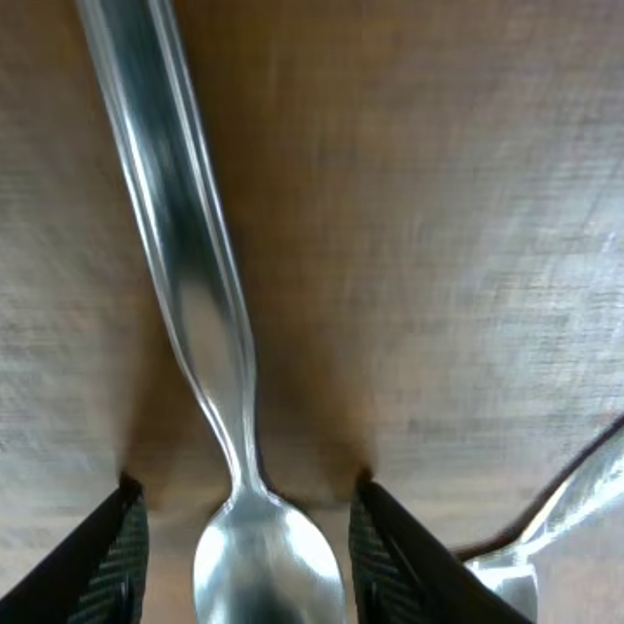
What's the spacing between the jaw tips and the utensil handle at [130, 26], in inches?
3

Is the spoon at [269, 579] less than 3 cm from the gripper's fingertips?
yes

